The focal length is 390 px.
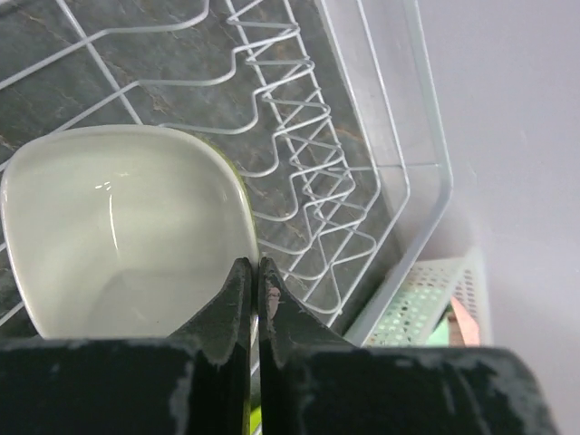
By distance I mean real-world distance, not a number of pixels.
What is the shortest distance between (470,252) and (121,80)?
1.355ft

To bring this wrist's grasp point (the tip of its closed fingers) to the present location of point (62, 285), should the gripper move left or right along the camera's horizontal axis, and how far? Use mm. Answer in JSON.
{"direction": "left", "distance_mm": 87}

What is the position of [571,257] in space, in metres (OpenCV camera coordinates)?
(0.322, 0.046, 0.470)

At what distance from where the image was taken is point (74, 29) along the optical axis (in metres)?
0.221

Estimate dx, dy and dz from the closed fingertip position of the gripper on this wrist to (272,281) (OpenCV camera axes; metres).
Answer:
(0.008, 0.000, -0.032)

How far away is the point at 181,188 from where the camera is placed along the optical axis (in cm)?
15.8

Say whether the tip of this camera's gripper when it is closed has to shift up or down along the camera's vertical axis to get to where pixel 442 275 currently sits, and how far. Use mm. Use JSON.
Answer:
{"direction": "down", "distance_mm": 48}

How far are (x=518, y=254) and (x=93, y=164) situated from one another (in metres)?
0.513

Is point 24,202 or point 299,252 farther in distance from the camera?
point 299,252

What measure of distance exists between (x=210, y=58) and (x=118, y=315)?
208mm

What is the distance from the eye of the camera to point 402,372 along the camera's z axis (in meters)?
0.033

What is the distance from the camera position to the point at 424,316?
0.419 metres

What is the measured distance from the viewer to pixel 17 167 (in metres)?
0.148

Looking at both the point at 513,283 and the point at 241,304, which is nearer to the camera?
the point at 241,304

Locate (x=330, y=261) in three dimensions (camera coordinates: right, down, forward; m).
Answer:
(0.044, 0.049, 0.443)

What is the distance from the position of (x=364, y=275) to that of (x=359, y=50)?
0.264 meters

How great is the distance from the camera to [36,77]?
20.9 cm

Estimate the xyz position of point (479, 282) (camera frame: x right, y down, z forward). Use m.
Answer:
(0.244, 0.084, 0.523)

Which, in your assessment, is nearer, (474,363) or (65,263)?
(474,363)

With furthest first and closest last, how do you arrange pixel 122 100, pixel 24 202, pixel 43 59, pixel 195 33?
pixel 195 33 → pixel 122 100 → pixel 43 59 → pixel 24 202

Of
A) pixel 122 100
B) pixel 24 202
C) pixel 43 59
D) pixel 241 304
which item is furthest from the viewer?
pixel 122 100

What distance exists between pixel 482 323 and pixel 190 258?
50.9cm

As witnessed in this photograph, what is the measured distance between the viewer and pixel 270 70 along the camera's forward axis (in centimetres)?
34.2

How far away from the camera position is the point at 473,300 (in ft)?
1.764

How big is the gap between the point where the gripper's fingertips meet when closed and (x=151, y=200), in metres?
0.055

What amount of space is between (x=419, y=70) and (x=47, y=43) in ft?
1.097

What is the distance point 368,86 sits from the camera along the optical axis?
0.440 meters
